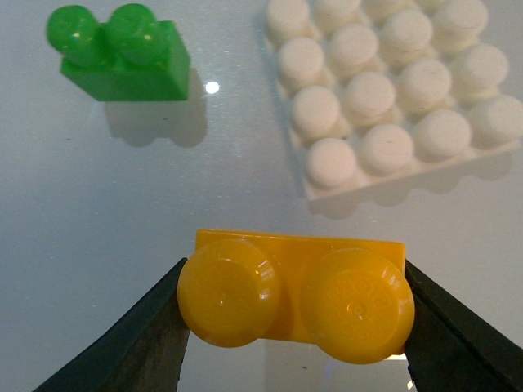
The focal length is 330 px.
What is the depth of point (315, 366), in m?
0.18
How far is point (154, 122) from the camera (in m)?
0.21
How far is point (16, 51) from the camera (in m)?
0.23
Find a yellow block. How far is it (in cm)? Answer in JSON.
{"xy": [298, 298], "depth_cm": 8.8}
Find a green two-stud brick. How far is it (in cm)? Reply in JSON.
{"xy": [123, 53], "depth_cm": 16.4}
